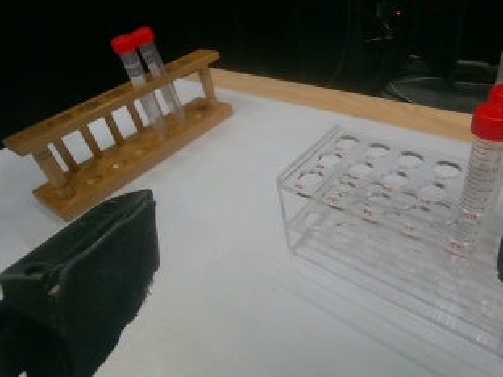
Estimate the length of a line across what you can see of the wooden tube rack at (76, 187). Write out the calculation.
Physical size ≈ 21.5 cm
Opposite edges: (45, 175), (214, 96)
Size in the image = √((214 − 45)² + (175 − 96)²) = 187 px
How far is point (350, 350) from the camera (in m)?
0.209
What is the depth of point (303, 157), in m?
0.245
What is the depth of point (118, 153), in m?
0.401
